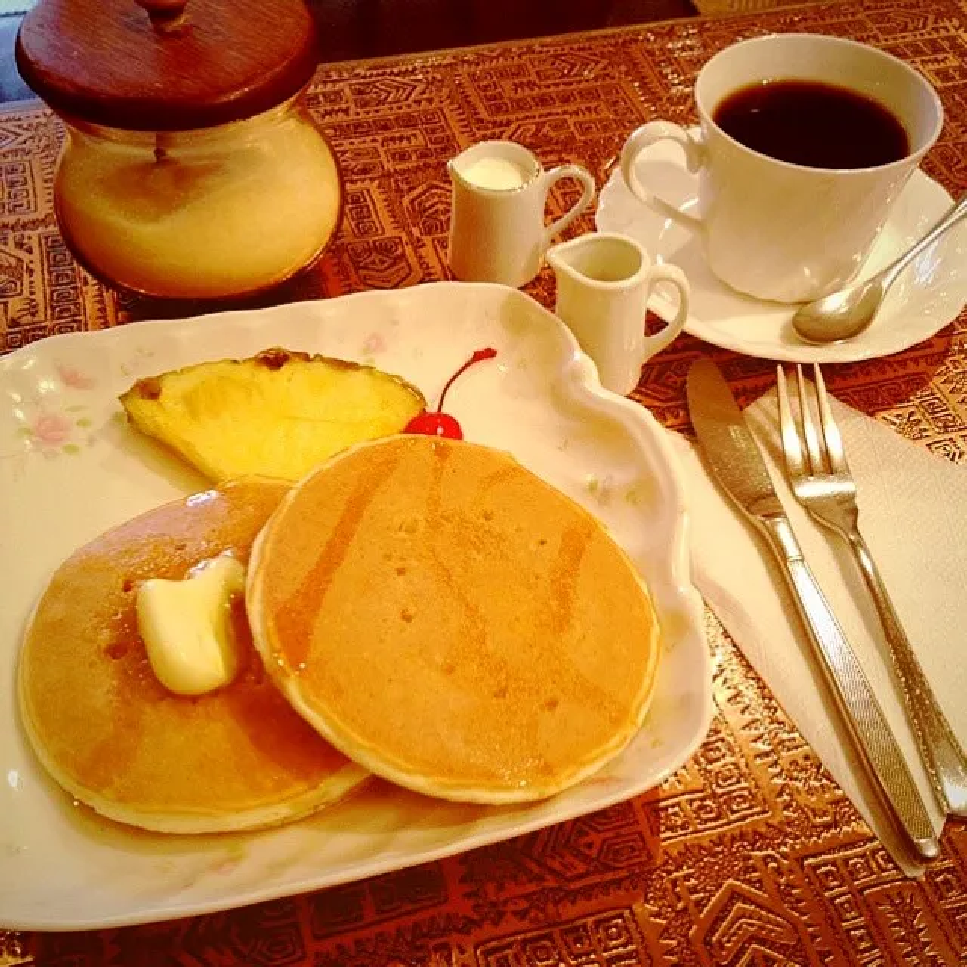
### Am I right that the small white creamer pitcher located at 614,302 is wider than 0.02 meters?
yes

### Please report the distance between the lens and the pineapple slice. Use meters. Number only.
0.469

### Measure the width of the pat of butter from the image. Use meters. Number only.
0.027

### How broad is the round pancake located at 452,620 in meters? Number only.
0.120

